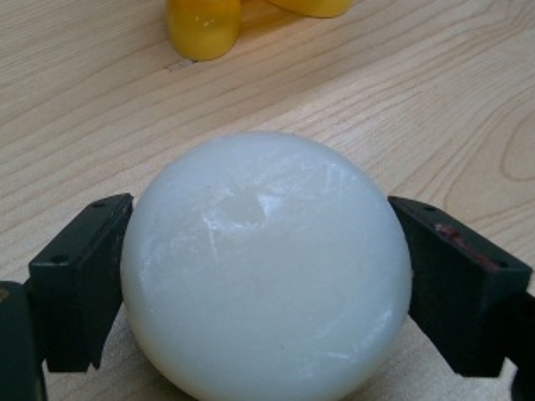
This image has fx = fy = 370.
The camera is 110 mm above the tabletop.
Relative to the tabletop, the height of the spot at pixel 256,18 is 0 mm.
